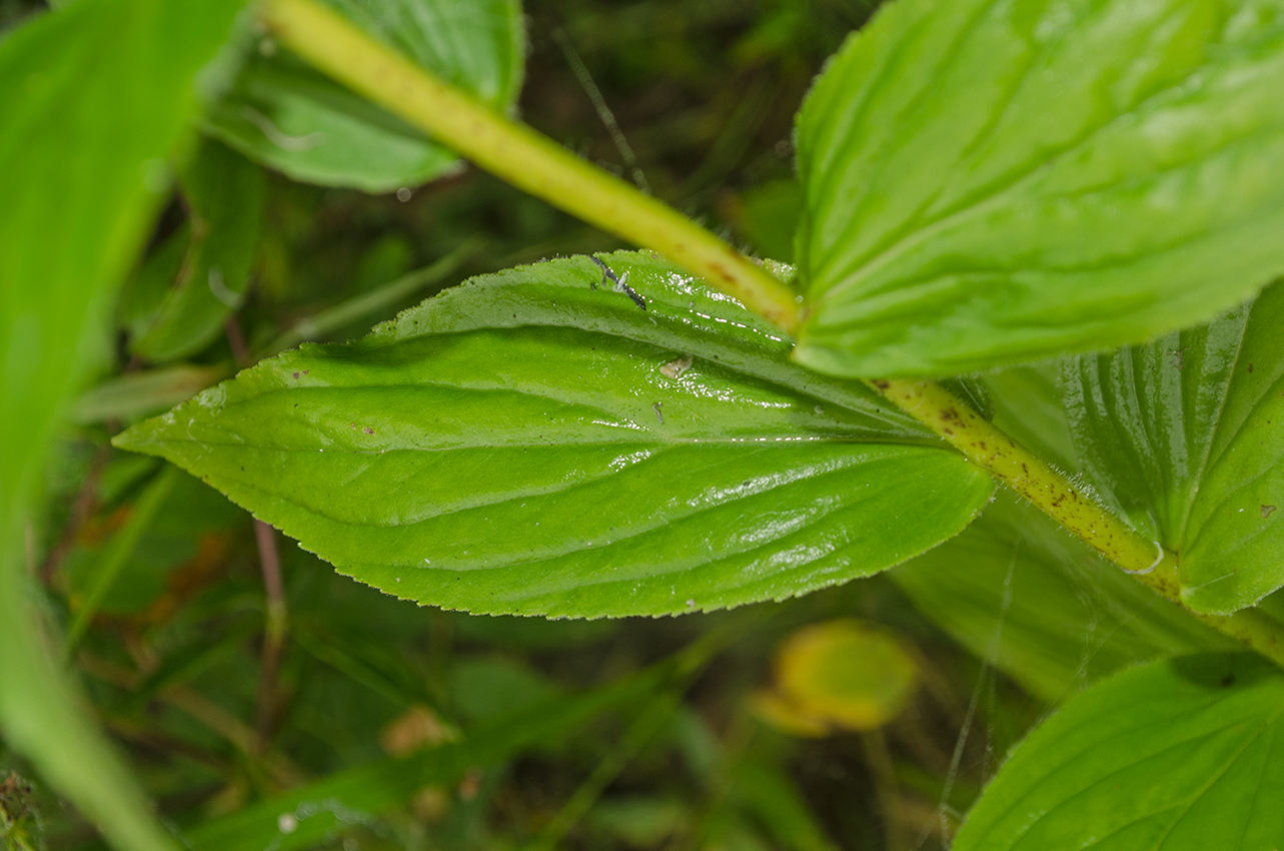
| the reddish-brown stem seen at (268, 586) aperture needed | 0.1 inches |
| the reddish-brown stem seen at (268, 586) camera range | 5.7 inches |
